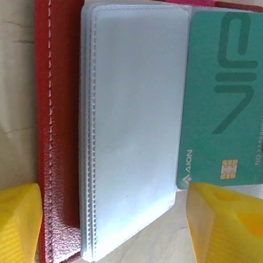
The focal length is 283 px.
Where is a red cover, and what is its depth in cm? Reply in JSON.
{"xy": [59, 135], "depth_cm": 8.9}
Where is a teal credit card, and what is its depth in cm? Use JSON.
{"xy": [237, 99], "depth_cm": 12.9}
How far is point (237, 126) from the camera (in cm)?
13.4
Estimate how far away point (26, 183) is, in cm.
9.2
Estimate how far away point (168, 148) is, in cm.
12.6
